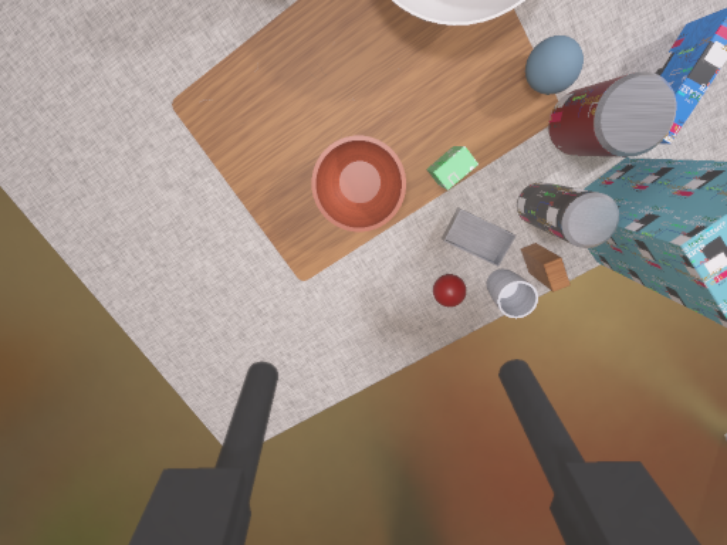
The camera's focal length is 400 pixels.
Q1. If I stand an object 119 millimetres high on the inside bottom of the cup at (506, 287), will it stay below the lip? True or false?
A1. false

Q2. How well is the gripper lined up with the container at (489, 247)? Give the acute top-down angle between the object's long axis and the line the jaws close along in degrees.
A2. 24 degrees

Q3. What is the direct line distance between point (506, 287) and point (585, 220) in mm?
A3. 123 millimetres

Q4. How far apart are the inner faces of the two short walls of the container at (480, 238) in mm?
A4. 74 millimetres

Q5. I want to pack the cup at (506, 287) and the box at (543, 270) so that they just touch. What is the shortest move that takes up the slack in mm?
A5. 13 millimetres

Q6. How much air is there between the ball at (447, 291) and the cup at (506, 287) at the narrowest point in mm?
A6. 29 millimetres

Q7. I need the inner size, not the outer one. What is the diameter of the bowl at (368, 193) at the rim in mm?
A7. 97 millimetres

